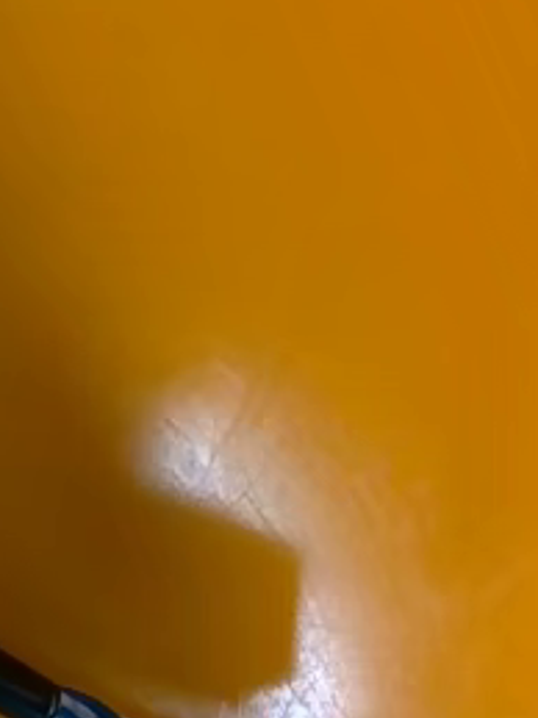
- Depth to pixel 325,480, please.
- 0.117 m
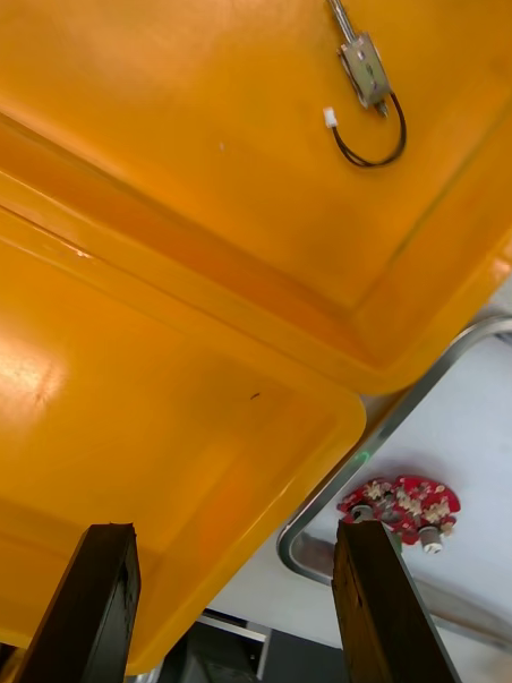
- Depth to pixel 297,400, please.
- 0.298 m
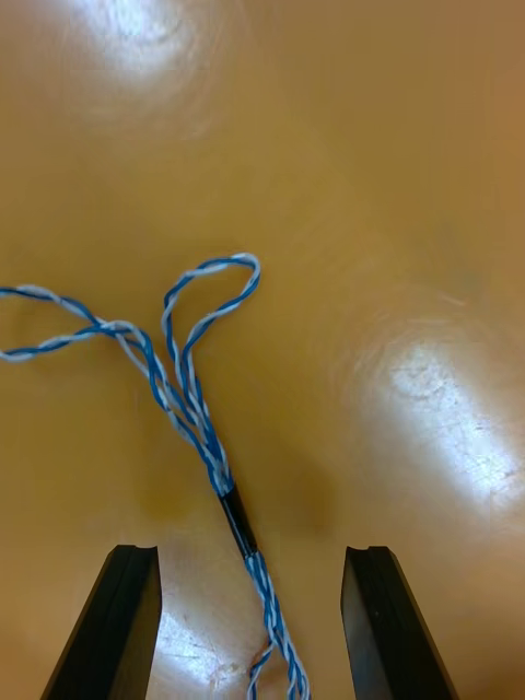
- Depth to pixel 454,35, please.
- 0.091 m
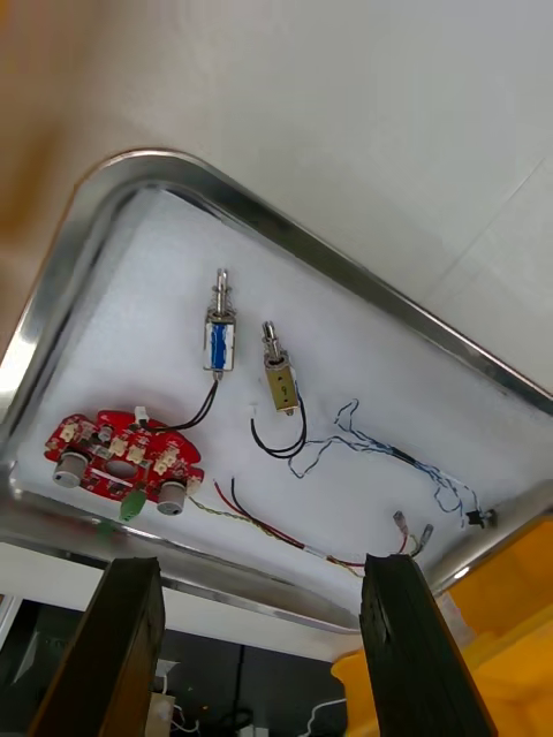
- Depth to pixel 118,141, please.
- 0.191 m
